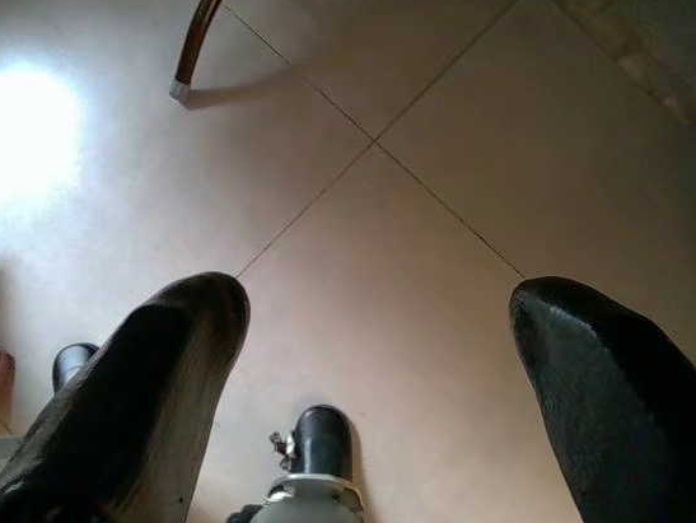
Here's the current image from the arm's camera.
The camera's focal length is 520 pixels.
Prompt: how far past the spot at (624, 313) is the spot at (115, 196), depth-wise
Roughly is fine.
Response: 580 millimeters.

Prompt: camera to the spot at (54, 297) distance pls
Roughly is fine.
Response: 644 millimeters.

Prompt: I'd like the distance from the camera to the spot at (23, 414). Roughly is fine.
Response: 632 millimeters.

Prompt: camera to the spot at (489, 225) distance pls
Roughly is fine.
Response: 678 millimeters.

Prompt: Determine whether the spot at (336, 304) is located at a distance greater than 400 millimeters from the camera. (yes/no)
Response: Yes.

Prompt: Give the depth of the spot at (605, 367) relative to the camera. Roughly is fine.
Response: 70 millimeters.

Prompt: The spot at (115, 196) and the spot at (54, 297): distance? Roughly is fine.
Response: 150 millimeters.

